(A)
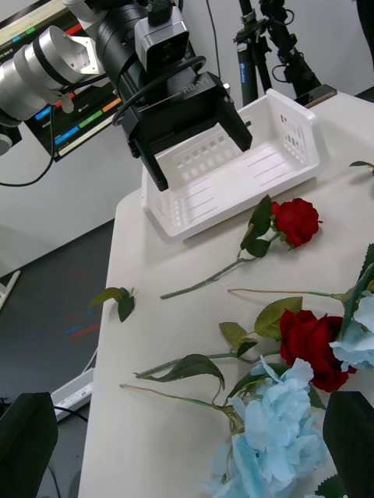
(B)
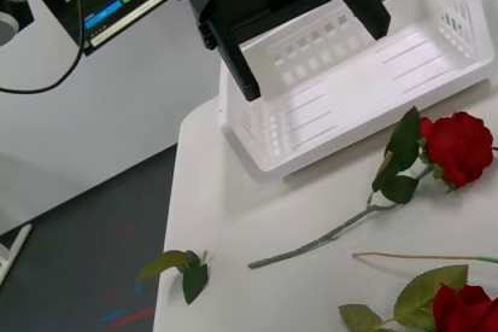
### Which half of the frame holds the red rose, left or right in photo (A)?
Right.

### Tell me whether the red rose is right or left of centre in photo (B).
Right.

